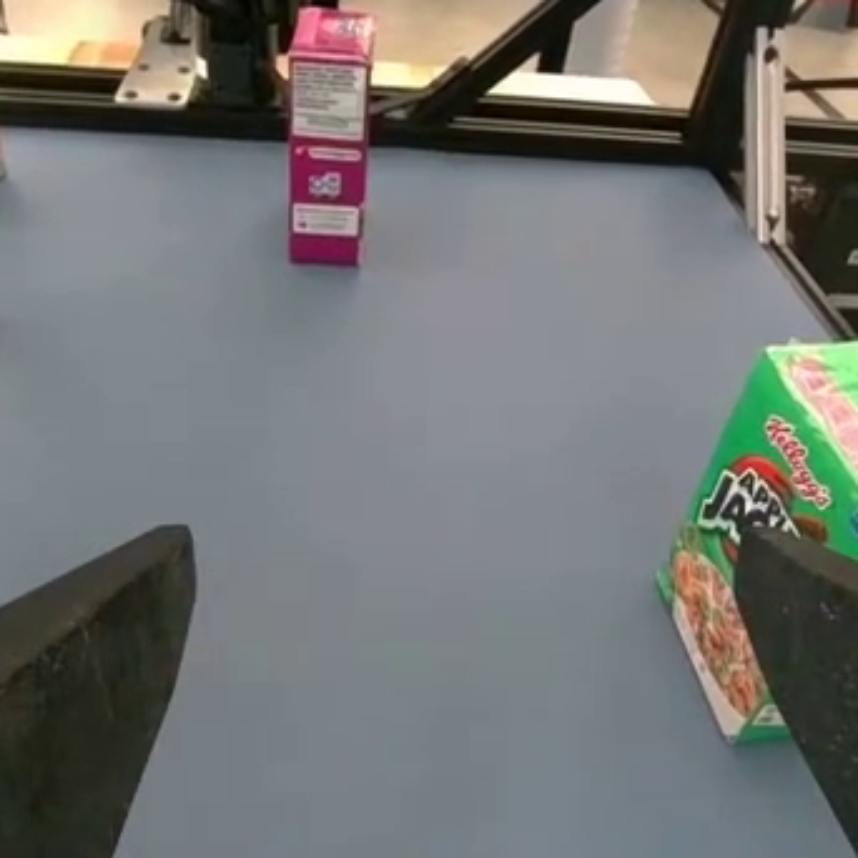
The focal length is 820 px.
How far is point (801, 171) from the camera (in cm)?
64.4
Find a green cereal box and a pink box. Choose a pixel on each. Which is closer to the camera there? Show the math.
Green cereal box: at (844, 465), depth ~ 21.5 cm
Pink box: at (329, 56), depth ~ 40.0 cm
Depths: 21.5 < 40.0
Closer to the camera: green cereal box
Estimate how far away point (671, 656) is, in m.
0.309
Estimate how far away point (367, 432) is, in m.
0.382
